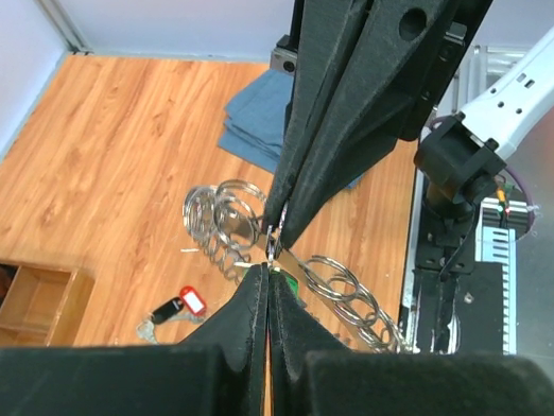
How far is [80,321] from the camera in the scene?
55.8cm

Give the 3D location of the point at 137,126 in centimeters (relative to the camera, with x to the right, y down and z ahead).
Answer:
(-24.6, -14.2, 73.0)

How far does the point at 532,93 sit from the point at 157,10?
0.659 metres

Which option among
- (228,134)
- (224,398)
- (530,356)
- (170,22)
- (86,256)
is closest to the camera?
(224,398)

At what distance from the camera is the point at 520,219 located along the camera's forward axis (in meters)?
0.545

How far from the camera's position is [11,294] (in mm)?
546

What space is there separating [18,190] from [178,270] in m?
0.346

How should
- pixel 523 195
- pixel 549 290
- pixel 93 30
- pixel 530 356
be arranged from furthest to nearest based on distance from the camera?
pixel 93 30
pixel 523 195
pixel 549 290
pixel 530 356

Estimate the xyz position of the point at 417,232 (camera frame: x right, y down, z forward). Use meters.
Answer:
(0.188, 0.034, 0.557)

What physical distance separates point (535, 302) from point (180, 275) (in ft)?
1.481

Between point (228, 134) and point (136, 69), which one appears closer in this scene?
point (228, 134)

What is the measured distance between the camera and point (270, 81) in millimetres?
701

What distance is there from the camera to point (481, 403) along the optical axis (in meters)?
0.031

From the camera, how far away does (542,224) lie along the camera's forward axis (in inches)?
21.19

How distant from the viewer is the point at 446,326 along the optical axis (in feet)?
1.612

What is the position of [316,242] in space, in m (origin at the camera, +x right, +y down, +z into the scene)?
(0.054, 0.048, 0.571)

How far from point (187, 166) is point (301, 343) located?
0.615 metres

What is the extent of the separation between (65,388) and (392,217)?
1.870ft

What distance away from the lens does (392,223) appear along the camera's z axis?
0.569 meters

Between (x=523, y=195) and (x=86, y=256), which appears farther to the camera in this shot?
(x=86, y=256)

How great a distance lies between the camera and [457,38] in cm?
15.4

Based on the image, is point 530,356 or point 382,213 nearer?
point 530,356

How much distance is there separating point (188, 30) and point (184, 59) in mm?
64
